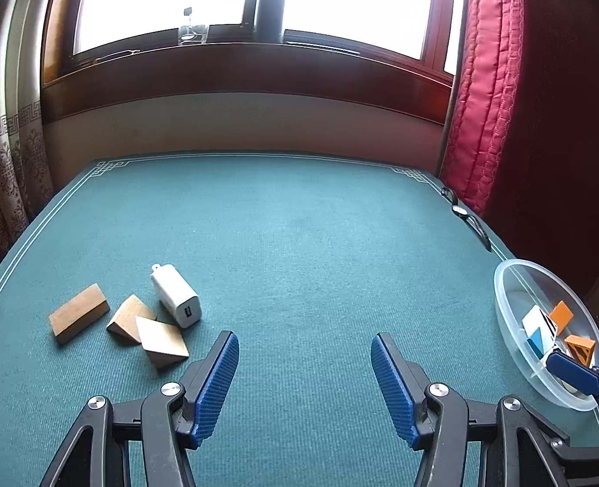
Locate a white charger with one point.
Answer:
[175, 294]

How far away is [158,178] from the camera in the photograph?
0.39 metres

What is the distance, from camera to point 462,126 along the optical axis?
457 mm

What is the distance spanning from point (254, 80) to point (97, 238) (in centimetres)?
42.9

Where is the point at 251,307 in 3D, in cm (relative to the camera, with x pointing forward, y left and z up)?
(21.5, 4.0, -5.3)

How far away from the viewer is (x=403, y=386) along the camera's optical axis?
0.07 m

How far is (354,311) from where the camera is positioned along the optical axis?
225 mm

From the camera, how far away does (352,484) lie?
0.11 meters

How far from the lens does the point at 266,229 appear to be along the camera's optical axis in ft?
1.01

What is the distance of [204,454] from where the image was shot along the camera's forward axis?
0.12 meters

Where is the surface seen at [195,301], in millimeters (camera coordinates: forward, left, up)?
(185, 77, -42)

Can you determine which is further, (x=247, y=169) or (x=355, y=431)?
(x=247, y=169)

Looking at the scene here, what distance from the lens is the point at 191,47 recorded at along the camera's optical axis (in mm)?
417

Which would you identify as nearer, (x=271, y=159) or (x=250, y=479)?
(x=250, y=479)

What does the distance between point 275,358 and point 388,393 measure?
0.369 ft

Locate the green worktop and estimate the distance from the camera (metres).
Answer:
(302, 240), 0.298 metres

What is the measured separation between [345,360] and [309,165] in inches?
15.12

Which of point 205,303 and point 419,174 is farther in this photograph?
point 419,174

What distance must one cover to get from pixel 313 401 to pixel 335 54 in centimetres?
60.4
